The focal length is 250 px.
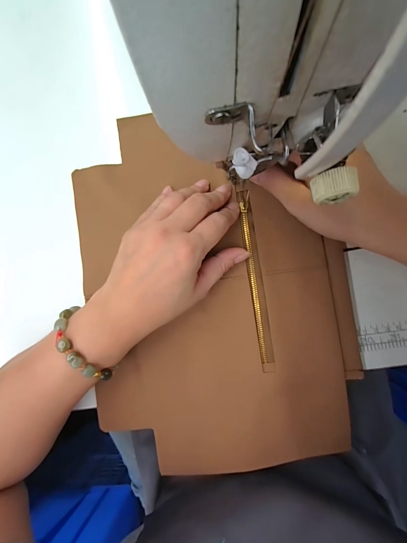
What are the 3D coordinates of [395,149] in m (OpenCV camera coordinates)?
(0.184, -0.117, 0.247)

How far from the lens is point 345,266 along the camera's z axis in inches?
9.44

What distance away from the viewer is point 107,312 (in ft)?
0.654

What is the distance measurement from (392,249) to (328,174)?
0.358ft

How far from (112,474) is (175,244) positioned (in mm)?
724

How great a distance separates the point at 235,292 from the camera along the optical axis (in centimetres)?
24.4

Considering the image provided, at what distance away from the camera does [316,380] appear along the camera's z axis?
0.749ft

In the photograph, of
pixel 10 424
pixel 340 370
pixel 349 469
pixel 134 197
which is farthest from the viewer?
pixel 349 469

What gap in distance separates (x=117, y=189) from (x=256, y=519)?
0.316m

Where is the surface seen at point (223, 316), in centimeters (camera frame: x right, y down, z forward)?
(1.9, 4.4, 24.4)

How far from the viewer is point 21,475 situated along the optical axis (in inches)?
8.22

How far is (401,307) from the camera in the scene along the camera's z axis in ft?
0.764

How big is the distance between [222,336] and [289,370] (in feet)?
0.222

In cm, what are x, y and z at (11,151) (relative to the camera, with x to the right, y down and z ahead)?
(-26.5, -16.5, 34.9)

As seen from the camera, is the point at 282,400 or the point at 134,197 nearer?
the point at 282,400

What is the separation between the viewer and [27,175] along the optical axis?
1.213 feet

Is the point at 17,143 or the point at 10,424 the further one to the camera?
the point at 17,143

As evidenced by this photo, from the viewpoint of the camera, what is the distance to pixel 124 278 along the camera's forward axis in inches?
8.06

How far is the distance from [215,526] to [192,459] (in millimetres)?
50

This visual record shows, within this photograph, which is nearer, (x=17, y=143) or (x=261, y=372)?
(x=261, y=372)

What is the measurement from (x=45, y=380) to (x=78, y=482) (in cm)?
61.9

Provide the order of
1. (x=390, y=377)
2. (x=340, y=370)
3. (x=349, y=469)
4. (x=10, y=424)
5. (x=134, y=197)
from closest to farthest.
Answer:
(x=10, y=424) → (x=340, y=370) → (x=134, y=197) → (x=349, y=469) → (x=390, y=377)

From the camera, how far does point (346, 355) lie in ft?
0.758
